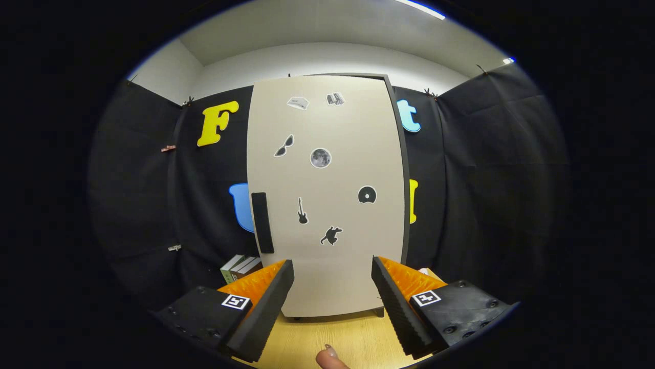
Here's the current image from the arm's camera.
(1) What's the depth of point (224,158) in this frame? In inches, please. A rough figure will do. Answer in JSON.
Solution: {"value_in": 29}
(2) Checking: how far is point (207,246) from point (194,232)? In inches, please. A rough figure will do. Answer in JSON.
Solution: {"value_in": 5}
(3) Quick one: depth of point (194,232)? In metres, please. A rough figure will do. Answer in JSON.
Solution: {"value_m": 0.70}
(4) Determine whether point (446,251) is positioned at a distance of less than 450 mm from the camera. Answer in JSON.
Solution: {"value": false}
